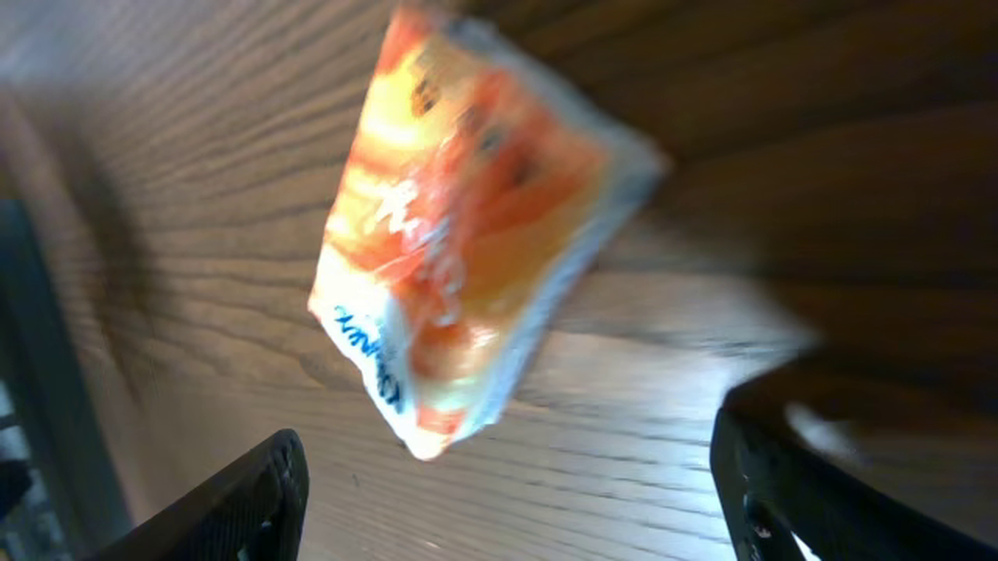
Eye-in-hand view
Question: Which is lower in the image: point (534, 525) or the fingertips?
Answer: point (534, 525)

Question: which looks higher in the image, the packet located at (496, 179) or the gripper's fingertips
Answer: the packet located at (496, 179)

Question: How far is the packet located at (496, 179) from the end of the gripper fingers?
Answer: approximately 5.3 centimetres

